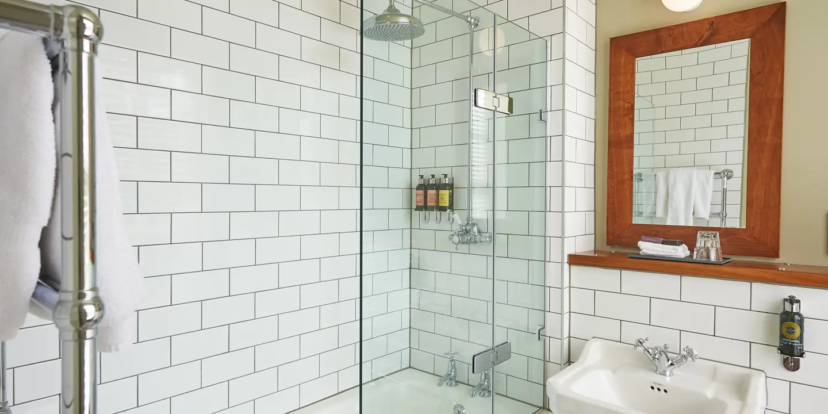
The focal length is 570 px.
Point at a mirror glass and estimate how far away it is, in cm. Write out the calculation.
Pixel: (692, 137)
Edge pixels: (684, 224), (700, 47)
Size in the image = sqrt((700 - 684)^2 + (224 - 47)^2) = 178 px
True size ≈ 71.2 cm
Depth = focal length * true size / size in the image = 570 * 71.2 / 178 = 228.0 cm
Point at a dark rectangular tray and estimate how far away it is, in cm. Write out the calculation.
Pixel: (684, 259)
Edge pixels: (628, 256), (728, 261)
Size in the image = sqrt((728 - 628)^2 + (261 - 256)^2) = 100 px
True size ≈ 37.8 cm
Depth = focal length * true size / size in the image = 570 * 37.8 / 100 = 215.5 cm
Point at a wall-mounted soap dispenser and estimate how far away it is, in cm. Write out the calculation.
Pixel: (792, 333)
Edge pixels: (790, 295), (792, 370)
Size in the image = sqrt((792 - 790)^2 + (370 - 295)^2) = 75 px
True size ≈ 24.5 cm
Depth = focal length * true size / size in the image = 570 * 24.5 / 75 = 186.2 cm
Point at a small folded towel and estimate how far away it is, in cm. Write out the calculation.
Pixel: (663, 250)
Edge pixels: (638, 248), (689, 252)
Size in the image = sqrt((689 - 638)^2 + (252 - 248)^2) = 51 px
True size ≈ 19.4 cm
Depth = focal length * true size / size in the image = 570 * 19.4 / 51 = 216.8 cm
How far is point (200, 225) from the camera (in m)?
2.042
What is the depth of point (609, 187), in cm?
246.7
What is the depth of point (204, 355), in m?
2.065
